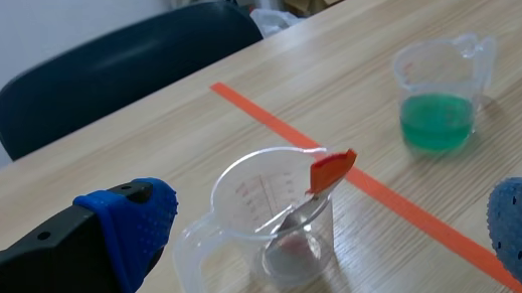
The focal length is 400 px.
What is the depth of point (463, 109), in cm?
38.0
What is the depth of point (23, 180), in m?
0.502
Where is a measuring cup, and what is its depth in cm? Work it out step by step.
Pixel: (265, 184)
Opposite edges: (234, 162), (277, 285)
Size in pixels = √((277 - 234)² + (285 - 162)²) = 130 px
Real size ≈ 10.7 cm
Depth = focal length · real size / size in pixels = 400 · 10.7 / 130 = 32.9 cm
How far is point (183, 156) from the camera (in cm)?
48.5
